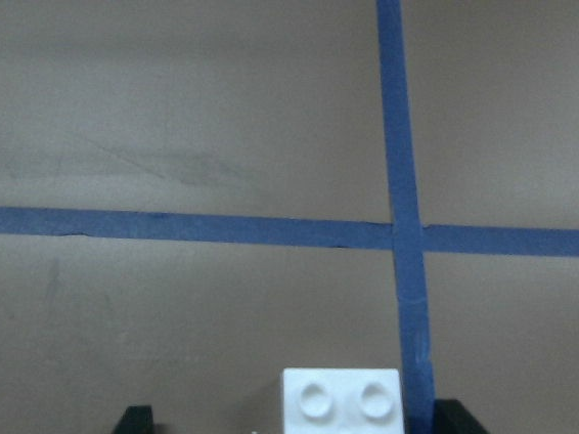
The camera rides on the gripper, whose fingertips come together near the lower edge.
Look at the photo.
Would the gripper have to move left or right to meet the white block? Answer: right
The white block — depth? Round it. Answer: 13 cm
